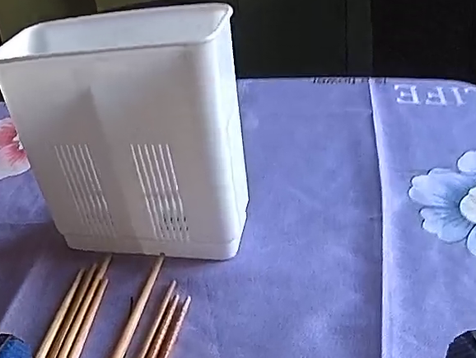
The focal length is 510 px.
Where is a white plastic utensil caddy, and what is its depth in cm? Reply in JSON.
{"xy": [123, 110], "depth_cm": 27.2}
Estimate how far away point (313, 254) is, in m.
0.334
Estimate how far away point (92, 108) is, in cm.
27.4
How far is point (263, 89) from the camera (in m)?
0.534
